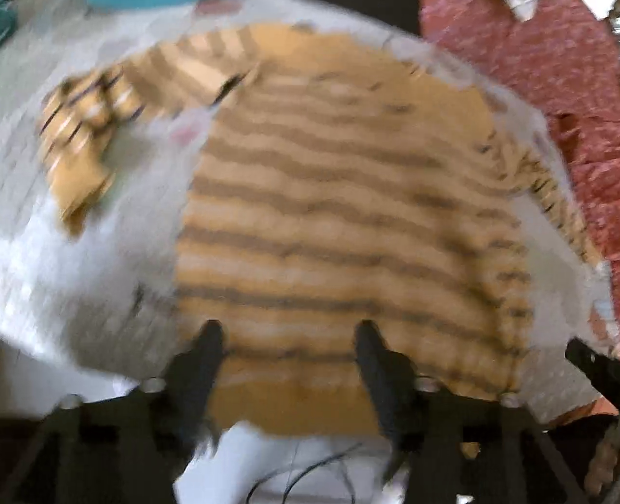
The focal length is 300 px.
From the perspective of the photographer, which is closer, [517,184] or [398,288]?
[398,288]

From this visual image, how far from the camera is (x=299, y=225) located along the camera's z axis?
24.3 centimetres

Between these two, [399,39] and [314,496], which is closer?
[314,496]

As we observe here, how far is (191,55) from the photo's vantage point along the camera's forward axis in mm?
297

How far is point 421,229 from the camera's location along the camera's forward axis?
0.28 meters

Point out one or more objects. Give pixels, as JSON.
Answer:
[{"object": "red patterned rug", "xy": [584, 92]}, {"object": "pale patterned cloth", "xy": [10, 232]}]

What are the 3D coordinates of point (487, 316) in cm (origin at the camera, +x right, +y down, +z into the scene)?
(18.4, 6.7, 26.5)

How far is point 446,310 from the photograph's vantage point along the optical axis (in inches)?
9.97

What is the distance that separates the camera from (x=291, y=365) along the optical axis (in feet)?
0.71

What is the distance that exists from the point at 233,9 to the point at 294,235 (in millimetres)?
436

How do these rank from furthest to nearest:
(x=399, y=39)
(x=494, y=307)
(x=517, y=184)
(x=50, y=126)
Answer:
1. (x=399, y=39)
2. (x=517, y=184)
3. (x=494, y=307)
4. (x=50, y=126)

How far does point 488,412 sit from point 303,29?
0.48 metres

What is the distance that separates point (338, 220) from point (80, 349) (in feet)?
0.78

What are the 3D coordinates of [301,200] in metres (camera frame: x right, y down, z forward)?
(-0.007, -0.043, 0.245)

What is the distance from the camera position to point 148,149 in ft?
0.75

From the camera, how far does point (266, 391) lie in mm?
206

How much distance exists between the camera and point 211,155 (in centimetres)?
24.5

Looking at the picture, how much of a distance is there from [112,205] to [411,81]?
42.6cm
